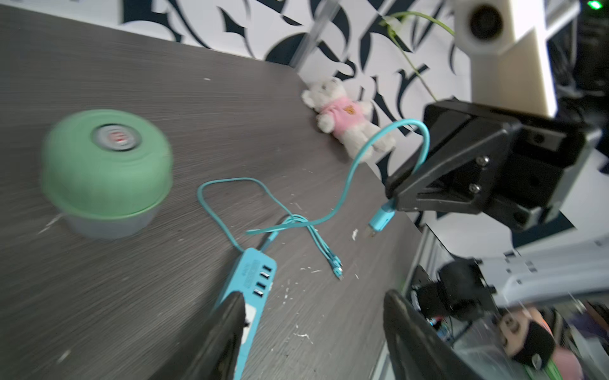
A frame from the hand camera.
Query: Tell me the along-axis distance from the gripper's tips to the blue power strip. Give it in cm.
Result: 12.8 cm
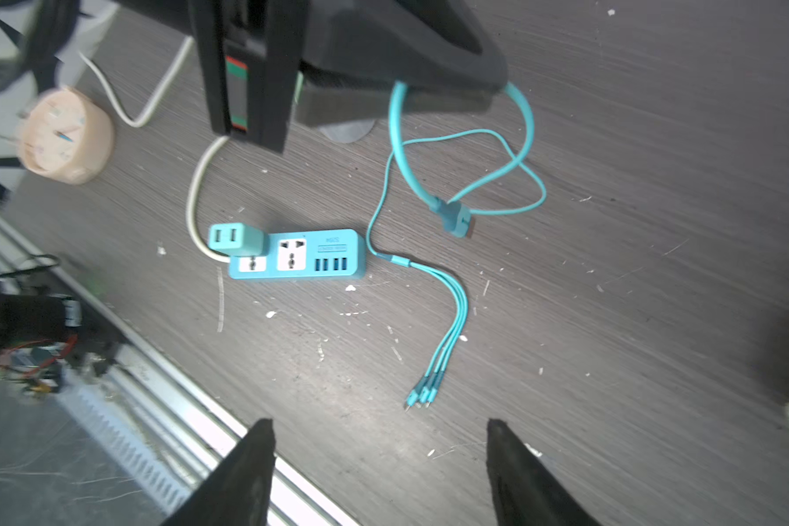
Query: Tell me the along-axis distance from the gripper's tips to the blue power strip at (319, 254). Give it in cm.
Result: 23.7 cm
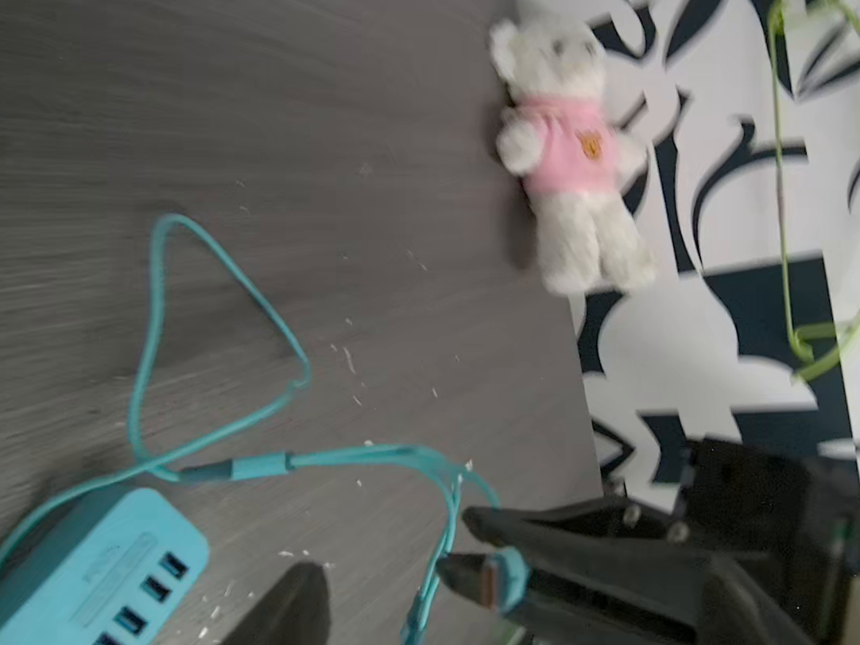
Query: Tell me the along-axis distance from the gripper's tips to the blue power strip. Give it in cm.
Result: 6.1 cm
